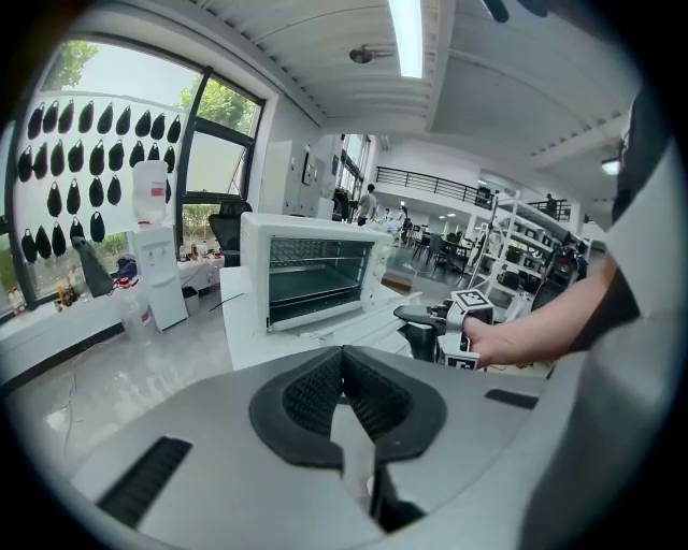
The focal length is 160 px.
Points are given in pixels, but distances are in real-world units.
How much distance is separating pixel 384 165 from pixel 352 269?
540.1 centimetres

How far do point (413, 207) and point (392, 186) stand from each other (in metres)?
0.928

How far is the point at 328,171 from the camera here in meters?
3.334

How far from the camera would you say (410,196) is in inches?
178.47

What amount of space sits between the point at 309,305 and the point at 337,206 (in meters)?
3.839

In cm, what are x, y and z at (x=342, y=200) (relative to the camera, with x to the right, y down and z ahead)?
(-0.4, -179.6, 392.3)

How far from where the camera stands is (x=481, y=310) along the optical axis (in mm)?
236

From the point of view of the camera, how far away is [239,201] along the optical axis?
53.87 inches

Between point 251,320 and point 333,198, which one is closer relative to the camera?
point 251,320

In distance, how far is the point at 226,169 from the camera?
167.4cm

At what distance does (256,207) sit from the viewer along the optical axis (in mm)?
1954

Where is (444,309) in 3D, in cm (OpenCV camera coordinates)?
(19.5, 7.5, 27.6)

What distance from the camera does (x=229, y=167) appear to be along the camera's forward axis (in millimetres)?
1699

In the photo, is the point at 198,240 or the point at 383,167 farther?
the point at 383,167

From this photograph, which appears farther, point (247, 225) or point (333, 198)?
point (333, 198)

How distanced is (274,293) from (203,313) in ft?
5.025

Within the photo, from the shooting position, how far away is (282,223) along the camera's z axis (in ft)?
0.999

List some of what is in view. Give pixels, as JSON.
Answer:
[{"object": "long ceiling light", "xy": [407, 33]}]
